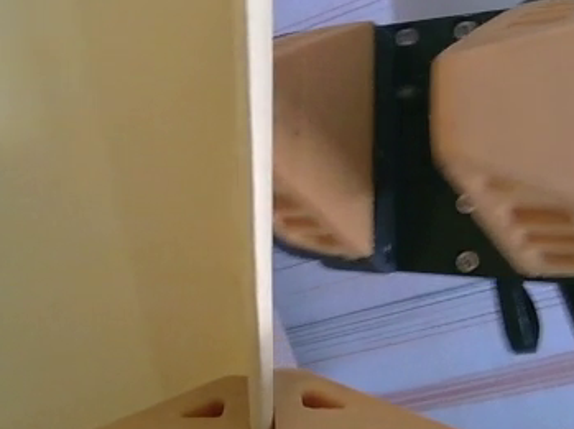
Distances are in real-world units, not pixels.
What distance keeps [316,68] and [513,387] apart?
2.179 ft

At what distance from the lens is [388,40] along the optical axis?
0.553 feet

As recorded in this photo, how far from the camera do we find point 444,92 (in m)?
0.092

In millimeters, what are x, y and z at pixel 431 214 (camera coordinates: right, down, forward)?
(38, 0, 171)

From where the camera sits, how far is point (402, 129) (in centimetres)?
17.4

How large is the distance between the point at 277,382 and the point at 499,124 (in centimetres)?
4.8

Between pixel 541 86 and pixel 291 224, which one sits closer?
pixel 541 86

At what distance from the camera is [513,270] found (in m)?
0.160

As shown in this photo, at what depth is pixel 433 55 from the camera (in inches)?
6.59

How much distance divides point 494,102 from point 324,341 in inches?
26.89

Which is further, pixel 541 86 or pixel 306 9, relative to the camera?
pixel 306 9

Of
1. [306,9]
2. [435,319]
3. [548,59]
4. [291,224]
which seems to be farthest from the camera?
[435,319]

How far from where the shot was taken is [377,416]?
0.254ft

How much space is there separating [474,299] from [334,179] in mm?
601

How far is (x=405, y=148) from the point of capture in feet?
0.570

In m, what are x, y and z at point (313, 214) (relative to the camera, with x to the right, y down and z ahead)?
(0.006, 0.000, 0.139)

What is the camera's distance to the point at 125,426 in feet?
0.247

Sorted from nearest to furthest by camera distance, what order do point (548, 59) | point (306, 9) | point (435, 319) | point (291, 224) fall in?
point (548, 59), point (291, 224), point (306, 9), point (435, 319)

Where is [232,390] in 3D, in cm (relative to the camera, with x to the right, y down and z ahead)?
(-0.7, 2.3, 8.5)

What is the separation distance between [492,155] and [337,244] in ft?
0.208

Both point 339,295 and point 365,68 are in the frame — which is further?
point 339,295

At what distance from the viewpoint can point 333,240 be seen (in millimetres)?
151

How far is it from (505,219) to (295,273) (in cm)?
64.1
